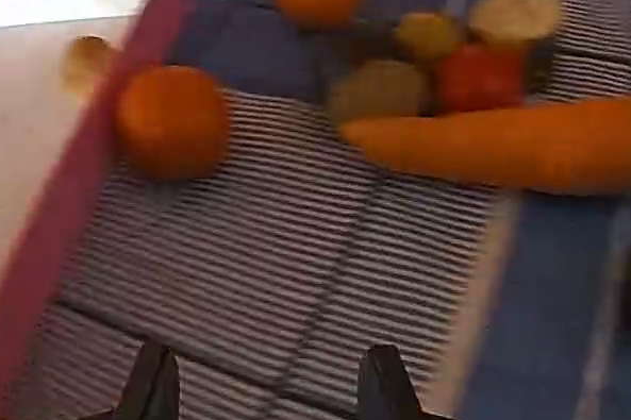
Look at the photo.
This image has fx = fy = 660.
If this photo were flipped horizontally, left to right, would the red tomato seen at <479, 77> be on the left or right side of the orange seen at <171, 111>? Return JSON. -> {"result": "left"}
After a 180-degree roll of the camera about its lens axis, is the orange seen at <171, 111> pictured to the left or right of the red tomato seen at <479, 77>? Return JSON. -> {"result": "right"}
